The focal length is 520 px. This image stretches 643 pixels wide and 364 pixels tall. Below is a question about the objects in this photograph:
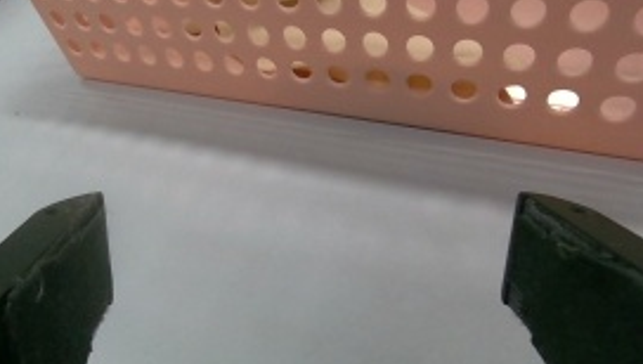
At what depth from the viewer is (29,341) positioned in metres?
0.064

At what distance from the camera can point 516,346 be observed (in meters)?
0.142

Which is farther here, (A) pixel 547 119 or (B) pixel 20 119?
(B) pixel 20 119

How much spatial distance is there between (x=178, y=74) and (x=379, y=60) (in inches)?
3.71

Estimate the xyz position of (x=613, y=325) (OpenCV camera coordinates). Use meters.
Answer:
(0.039, 0.020, 0.074)

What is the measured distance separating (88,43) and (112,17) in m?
0.029

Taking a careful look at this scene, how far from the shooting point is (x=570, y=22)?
0.150m

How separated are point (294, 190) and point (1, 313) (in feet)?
0.441

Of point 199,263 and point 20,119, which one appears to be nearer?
point 199,263

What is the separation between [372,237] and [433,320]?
1.33 inches

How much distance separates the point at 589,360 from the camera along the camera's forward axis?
7.8cm

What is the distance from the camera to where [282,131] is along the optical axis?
212 millimetres

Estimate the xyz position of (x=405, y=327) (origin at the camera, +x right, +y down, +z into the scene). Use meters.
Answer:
(0.024, 0.042, 0.149)

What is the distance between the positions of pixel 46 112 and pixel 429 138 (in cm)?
18.4

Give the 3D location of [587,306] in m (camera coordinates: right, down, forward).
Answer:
(0.038, 0.018, 0.078)

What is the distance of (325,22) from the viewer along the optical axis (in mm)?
177

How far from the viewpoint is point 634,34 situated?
0.147m

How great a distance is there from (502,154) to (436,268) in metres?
0.054

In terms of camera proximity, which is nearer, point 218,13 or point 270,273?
point 270,273

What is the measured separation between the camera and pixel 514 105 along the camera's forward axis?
0.179 meters

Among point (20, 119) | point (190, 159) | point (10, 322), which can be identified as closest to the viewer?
point (10, 322)

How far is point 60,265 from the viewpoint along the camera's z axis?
73 millimetres

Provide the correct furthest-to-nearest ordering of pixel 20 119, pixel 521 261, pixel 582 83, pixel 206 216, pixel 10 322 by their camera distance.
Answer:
pixel 20 119
pixel 206 216
pixel 582 83
pixel 521 261
pixel 10 322
